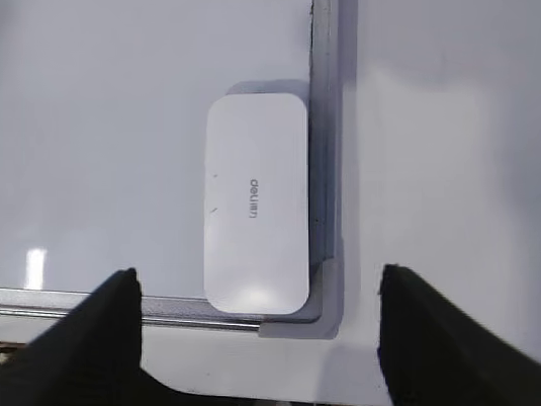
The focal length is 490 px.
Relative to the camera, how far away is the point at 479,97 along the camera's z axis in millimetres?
317

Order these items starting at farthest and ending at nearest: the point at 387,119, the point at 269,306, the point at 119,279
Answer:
1. the point at 387,119
2. the point at 269,306
3. the point at 119,279

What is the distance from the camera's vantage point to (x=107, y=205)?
33.5cm

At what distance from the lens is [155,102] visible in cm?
34.0

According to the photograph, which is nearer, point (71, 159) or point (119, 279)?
point (119, 279)

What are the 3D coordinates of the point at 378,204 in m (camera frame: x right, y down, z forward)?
(0.069, 0.001, 0.318)

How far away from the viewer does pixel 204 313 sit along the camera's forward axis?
0.31 m

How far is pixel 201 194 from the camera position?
32.7 centimetres

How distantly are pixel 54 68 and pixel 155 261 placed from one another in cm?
15.8

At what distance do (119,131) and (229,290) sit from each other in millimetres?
139

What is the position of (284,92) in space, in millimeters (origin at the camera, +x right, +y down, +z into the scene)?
(9, -73, 327)

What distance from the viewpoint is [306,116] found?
29.6 cm

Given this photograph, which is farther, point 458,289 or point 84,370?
point 458,289

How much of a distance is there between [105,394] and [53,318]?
25.6 centimetres

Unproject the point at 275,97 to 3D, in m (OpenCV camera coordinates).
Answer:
(0.003, -0.064, 0.302)

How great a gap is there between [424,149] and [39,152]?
0.855ft

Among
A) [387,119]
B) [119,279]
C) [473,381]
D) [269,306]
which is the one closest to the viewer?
[473,381]

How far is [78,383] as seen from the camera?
0.270ft

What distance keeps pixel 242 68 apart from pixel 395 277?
25.2 cm

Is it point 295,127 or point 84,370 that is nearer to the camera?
point 84,370

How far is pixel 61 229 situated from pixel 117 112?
88 mm

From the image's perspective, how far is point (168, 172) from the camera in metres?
0.33

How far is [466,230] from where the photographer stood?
30.9 centimetres
